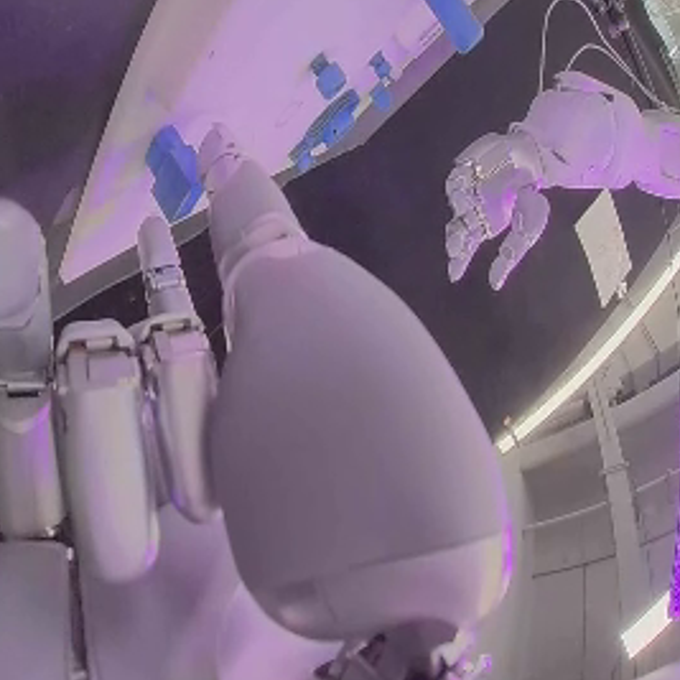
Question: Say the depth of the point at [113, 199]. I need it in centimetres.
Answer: Looks like 11.9 cm.

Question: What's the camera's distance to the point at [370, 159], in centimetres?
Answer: 103.2 cm from the camera.

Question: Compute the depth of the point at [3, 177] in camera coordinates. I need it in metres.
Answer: 0.060 m or so.

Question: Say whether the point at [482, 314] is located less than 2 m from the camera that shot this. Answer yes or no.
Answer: Yes.

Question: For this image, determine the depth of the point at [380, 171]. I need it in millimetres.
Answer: The camera is 1038 mm from the point at [380, 171].

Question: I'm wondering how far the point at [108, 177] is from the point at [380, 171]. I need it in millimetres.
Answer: My estimate is 1033 mm.

